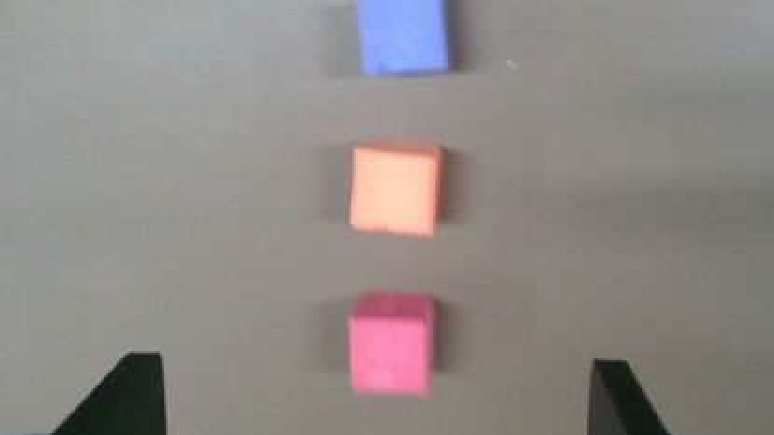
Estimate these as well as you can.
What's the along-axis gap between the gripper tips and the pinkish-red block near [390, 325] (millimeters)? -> about 388 millimeters
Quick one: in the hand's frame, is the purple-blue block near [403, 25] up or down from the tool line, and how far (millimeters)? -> 105 millimeters up
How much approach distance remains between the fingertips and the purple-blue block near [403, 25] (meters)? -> about 0.382 meters
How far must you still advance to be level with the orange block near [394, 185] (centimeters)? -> about 38.9 centimeters
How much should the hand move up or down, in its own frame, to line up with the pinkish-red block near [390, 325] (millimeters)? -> 126 millimeters down
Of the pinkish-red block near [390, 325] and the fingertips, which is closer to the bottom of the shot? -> the fingertips
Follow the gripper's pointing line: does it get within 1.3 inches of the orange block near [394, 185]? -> yes
